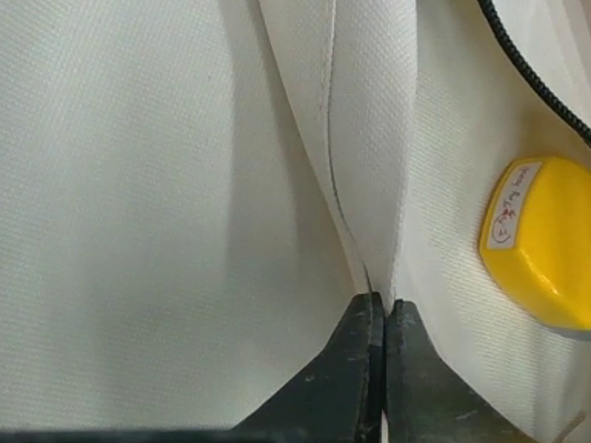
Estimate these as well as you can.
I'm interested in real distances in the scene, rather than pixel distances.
The direct distance between the point at <50, 106> and the point at <490, 34> works out to four inches.
Along the camera's viewing axis, the point at <50, 106> is five inches out.
Judging by eye, the point at <283, 411> is three inches from the camera.
Measured point to point, the point at <62, 40> and the point at <488, 153> are four inches apart.
Checking the point at <190, 365> against the point at <488, 374>, the one with less depth is the point at <190, 365>.
From the viewpoint of this photo, the point at <488, 153> is seven inches away.
The straight-line distance between the point at <488, 374> and the point at <190, 365> is three inches.
